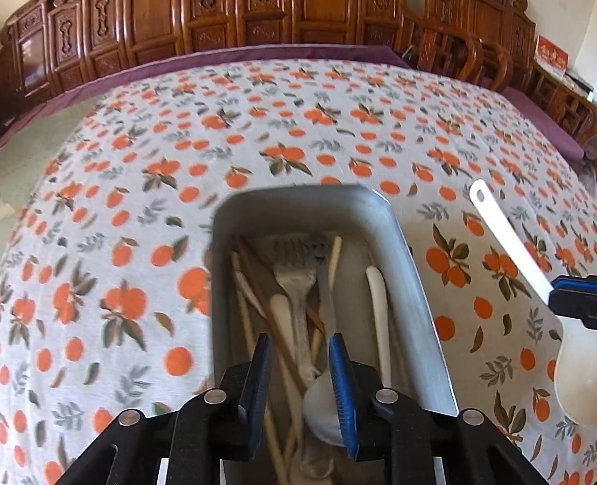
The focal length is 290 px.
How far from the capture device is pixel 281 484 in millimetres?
128

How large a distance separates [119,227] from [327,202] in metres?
0.202

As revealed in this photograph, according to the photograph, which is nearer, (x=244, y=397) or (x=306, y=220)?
(x=244, y=397)

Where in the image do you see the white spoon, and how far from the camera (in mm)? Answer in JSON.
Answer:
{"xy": [516, 261], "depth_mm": 237}

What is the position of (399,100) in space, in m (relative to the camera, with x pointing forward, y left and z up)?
(0.426, -0.170, 0.246)

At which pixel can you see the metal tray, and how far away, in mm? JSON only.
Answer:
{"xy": [419, 290], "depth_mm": 156}

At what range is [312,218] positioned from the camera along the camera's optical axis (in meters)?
0.226

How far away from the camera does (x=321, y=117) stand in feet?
1.200

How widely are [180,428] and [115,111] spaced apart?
0.549 metres

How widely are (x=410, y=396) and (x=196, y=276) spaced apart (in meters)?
0.184

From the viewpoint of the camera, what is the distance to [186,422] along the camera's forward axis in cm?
6.1

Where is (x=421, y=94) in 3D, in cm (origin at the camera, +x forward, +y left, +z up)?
(46.2, -23.1, 29.0)

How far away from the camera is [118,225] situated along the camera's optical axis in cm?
24.7

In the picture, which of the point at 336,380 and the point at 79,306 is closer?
the point at 336,380

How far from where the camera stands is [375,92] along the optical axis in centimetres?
43.8

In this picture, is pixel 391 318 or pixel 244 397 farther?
pixel 391 318

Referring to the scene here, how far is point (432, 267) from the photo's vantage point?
229mm

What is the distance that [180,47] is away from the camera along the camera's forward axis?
930mm

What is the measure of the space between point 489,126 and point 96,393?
667mm
